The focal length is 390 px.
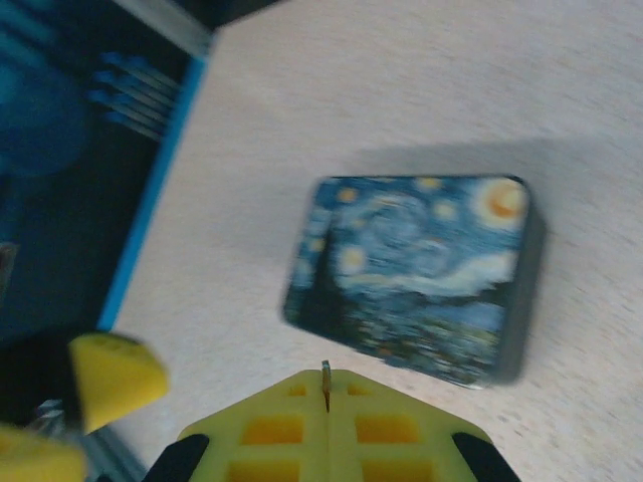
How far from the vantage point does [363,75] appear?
1.492 feet

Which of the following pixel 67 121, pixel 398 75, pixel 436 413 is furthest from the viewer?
pixel 67 121

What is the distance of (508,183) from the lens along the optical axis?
23.6cm

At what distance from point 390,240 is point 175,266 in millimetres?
422

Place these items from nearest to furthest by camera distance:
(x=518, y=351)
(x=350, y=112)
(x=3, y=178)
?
(x=518, y=351), (x=350, y=112), (x=3, y=178)

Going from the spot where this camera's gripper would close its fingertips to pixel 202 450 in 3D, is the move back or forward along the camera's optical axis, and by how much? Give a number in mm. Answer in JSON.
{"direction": "back", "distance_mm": 33}

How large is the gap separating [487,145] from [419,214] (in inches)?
4.60

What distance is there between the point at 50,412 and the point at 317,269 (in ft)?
0.64

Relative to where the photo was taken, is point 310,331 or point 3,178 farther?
point 3,178

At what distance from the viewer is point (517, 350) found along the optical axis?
255mm

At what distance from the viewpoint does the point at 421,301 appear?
0.25 m

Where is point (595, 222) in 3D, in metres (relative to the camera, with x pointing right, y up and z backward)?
(0.187, 0.016, -0.267)

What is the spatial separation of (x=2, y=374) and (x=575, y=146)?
0.39 metres

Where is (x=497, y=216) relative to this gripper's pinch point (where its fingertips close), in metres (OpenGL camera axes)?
(0.103, 0.052, -0.142)

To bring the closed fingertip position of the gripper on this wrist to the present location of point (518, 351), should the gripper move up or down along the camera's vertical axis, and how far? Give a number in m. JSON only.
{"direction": "down", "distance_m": 0.036}

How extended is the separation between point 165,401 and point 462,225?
45.7cm

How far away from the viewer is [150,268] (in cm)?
64.4

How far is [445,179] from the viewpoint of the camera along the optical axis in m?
0.26

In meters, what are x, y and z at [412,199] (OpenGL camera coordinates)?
(0.063, 0.032, -0.276)

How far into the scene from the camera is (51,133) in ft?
2.10

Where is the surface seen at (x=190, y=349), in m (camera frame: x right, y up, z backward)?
(-0.174, -0.138, -0.514)

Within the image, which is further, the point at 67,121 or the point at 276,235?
the point at 67,121

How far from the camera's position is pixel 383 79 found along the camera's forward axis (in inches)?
17.05

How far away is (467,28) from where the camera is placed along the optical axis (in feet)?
1.25

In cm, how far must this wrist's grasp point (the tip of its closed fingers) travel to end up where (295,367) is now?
31.7

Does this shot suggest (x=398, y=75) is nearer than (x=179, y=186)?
Yes
